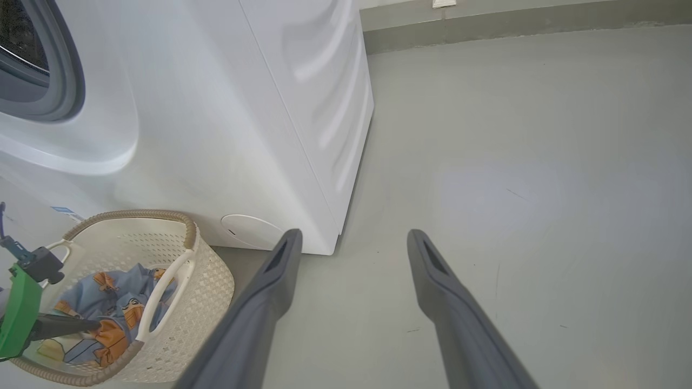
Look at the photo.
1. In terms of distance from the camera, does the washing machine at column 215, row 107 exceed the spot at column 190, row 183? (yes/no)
No
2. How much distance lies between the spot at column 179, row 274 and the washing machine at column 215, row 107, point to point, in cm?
20.2
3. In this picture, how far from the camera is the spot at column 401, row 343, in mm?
308
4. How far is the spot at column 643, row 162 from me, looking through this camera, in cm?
36.3
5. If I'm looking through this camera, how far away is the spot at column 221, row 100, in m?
0.196
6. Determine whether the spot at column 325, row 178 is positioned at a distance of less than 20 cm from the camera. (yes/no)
No
